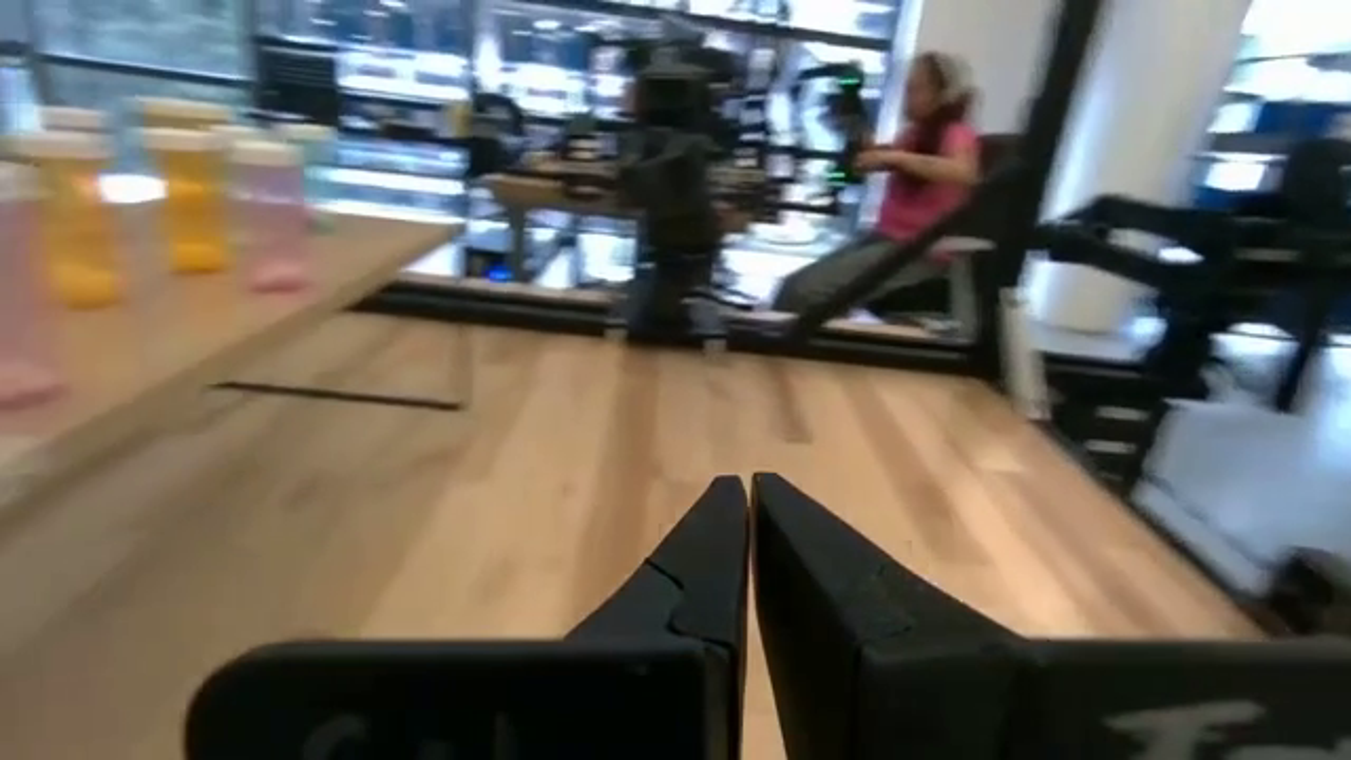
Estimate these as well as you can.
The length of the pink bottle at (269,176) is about seven centimetres.
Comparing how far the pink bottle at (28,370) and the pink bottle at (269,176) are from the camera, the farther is the pink bottle at (269,176).
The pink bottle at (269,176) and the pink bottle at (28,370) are fifteen centimetres apart.
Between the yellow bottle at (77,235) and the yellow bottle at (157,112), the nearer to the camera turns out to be the yellow bottle at (77,235).
